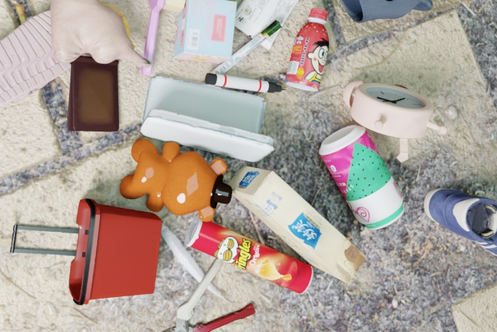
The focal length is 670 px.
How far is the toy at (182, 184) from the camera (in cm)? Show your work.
Edge pixels: (132, 157), (232, 189)
Physical size across the view: about 16.4 cm
Size in the image = sqrt((232 - 132)^2 + (189 - 157)^2) = 105 px
Depth = focal length * physical size / size in the image = 670 * 16.4 / 105 = 104.6 cm
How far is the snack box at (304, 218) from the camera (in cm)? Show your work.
Edge pixels: (238, 171), (354, 276)
Physical size across the view: about 25.0 cm
Size in the image = sqrt((354 - 238)^2 + (276 - 171)^2) = 156 px
Depth = focal length * physical size / size in the image = 670 * 25.0 / 156 = 107.4 cm
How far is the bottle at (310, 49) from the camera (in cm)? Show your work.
Edge pixels: (319, 8), (300, 89)
Physical size across the view: about 14.2 cm
Size in the image = sqrt((319 - 300)^2 + (89 - 8)^2) = 83 px
Depth = focal length * physical size / size in the image = 670 * 14.2 / 83 = 114.6 cm
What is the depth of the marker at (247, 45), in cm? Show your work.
Edge pixels: (216, 73), (280, 22)
Physical size across the view: about 13.7 cm
Size in the image = sqrt((280 - 216)^2 + (73 - 22)^2) = 82 px
Depth = focal length * physical size / size in the image = 670 * 13.7 / 82 = 111.9 cm
